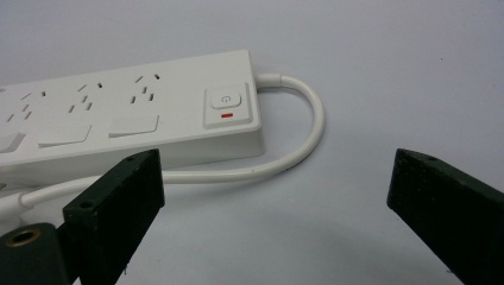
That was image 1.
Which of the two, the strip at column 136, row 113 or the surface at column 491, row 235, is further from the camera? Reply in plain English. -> Comparing the strip at column 136, row 113 with the surface at column 491, row 235, the object at greater depth is the strip at column 136, row 113.
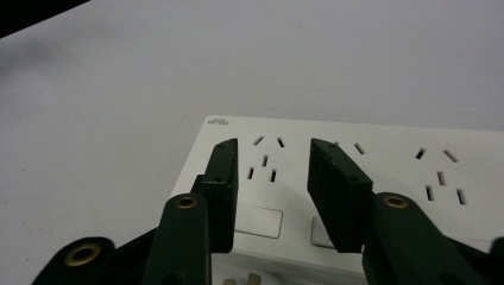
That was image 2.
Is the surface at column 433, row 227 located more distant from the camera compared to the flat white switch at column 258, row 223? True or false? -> False
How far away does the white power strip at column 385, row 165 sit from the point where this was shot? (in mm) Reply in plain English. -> The z-distance from the camera to the white power strip at column 385, row 165 is 134 millimetres.
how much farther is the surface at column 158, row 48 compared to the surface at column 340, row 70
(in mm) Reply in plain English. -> Measured from the camera, the surface at column 158, row 48 sits behind the surface at column 340, row 70 by 75 millimetres.
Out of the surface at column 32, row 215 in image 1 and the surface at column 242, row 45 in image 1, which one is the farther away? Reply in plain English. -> Between the surface at column 32, row 215 in image 1 and the surface at column 242, row 45 in image 1, the more distant from the lens is the surface at column 242, row 45 in image 1.
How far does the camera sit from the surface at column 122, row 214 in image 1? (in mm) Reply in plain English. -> From the lens, the surface at column 122, row 214 in image 1 is about 70 millimetres away.
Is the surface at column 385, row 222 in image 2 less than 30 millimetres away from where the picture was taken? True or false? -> False
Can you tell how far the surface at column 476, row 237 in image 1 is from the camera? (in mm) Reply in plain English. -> The estimated depth of the surface at column 476, row 237 in image 1 from the camera is 64 millimetres.
